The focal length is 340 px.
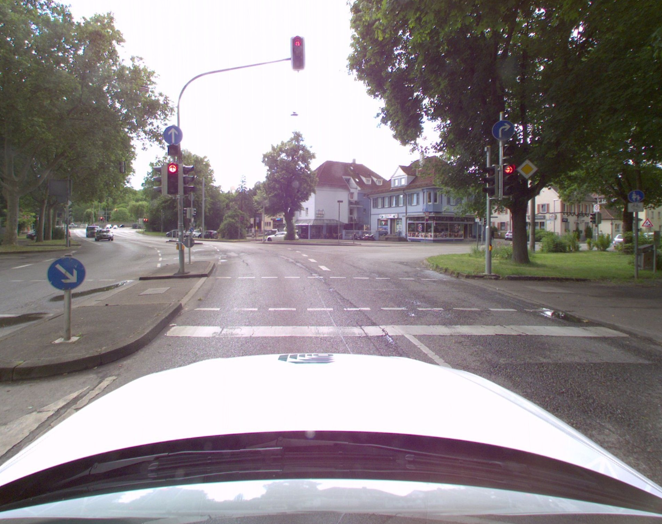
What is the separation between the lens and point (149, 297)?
7104 mm

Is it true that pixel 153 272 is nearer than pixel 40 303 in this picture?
No

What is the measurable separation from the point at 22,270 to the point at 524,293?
55.3 ft

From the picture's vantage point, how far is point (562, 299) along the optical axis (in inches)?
315

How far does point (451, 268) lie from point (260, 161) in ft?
89.3

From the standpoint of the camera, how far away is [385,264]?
49.1 feet

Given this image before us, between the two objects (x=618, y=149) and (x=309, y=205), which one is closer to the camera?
(x=618, y=149)

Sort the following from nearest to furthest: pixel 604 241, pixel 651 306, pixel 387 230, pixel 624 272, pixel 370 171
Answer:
pixel 651 306
pixel 624 272
pixel 604 241
pixel 387 230
pixel 370 171

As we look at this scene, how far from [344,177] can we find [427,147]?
45.3 metres

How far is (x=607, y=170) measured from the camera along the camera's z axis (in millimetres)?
21273

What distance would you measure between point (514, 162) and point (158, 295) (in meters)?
13.4

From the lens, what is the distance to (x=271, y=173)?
34.2m

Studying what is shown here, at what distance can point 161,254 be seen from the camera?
1928 centimetres

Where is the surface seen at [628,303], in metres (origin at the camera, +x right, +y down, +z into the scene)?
(6.12, 0.79, 7.78)

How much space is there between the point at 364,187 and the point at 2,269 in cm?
5321

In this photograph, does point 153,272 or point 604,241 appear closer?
point 153,272

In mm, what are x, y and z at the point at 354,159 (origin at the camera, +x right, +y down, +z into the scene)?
(4363, -19935, 65600)

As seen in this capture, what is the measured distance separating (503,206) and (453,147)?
169 inches

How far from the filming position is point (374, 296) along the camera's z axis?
769 centimetres

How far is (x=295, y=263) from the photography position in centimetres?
1414

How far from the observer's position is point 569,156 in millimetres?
12717

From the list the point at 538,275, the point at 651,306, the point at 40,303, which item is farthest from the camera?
the point at 538,275

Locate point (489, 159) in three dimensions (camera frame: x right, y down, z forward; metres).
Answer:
(5.82, -3.81, 12.82)
